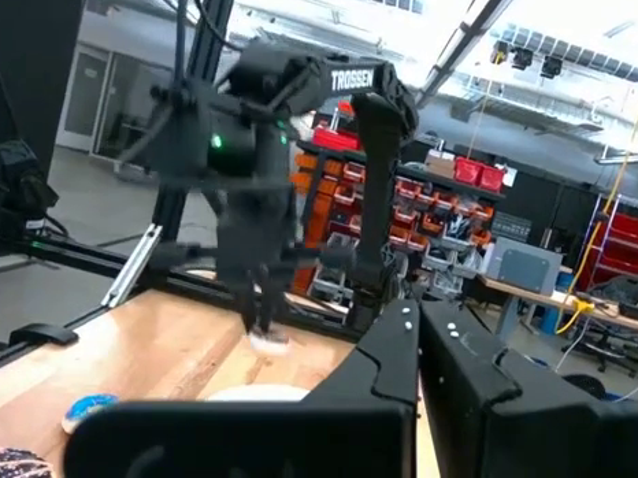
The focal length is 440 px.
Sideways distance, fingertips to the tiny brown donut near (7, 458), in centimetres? left by 25.8cm
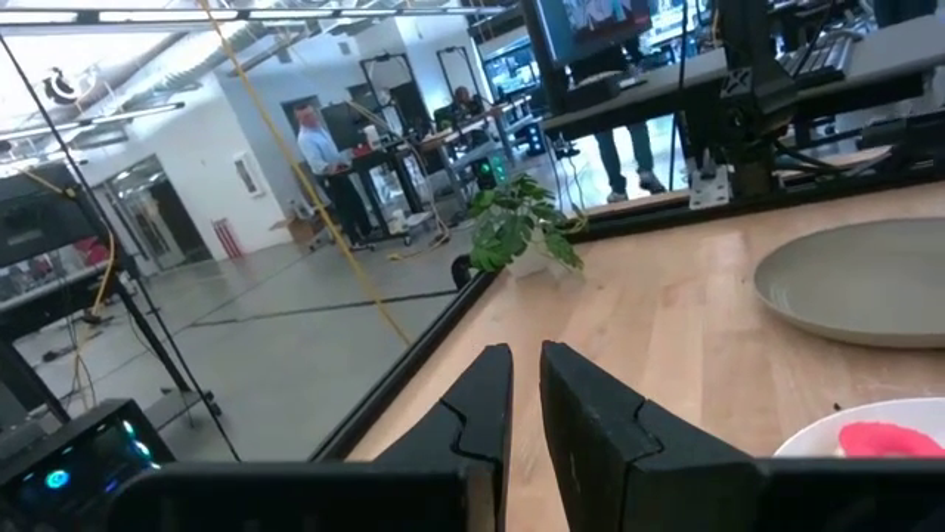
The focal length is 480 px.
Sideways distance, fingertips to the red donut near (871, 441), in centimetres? right by 21.1cm
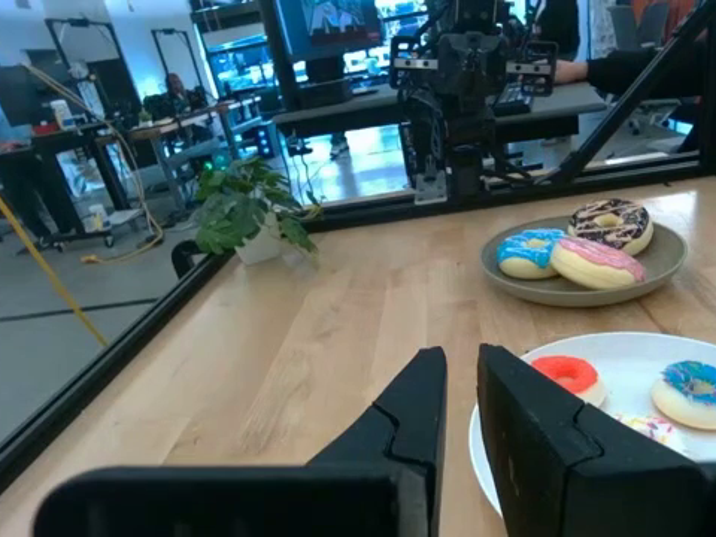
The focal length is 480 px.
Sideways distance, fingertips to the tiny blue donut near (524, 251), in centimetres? right by 10.5cm
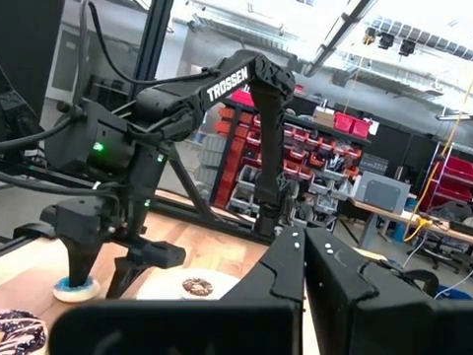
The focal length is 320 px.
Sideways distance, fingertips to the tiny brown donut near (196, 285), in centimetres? left by 12.1cm
